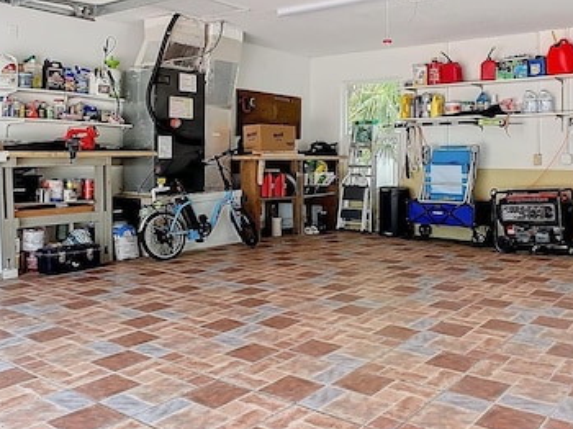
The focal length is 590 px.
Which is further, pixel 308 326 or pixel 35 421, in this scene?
pixel 308 326

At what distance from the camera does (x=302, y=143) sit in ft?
32.2

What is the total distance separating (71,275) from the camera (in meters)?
6.01

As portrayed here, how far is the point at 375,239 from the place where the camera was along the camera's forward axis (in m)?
8.30

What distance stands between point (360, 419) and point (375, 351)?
0.91 meters

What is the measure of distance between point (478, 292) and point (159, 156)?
3948 millimetres

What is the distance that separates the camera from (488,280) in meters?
5.47

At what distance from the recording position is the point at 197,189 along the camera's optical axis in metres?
7.47

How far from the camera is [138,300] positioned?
16.3ft

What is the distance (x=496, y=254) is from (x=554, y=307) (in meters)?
2.58

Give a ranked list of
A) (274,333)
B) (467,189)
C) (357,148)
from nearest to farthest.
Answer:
(274,333) < (467,189) < (357,148)

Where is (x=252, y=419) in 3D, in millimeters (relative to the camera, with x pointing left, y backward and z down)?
(134, -2749, 899)

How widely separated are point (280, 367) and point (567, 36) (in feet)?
19.5

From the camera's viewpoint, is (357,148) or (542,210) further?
(357,148)

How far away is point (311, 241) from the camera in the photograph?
820 centimetres

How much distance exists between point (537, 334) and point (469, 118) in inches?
177

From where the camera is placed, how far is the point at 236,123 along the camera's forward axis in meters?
8.64

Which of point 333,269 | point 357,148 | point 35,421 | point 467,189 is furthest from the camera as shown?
point 357,148

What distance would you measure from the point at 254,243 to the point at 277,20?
2842 mm

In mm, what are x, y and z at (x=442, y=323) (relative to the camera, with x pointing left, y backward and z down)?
(-1103, -4108, 756)

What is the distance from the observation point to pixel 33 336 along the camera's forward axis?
4101mm

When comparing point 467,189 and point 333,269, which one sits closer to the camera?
point 333,269

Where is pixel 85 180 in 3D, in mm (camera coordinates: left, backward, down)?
(2114, -6571, -383)
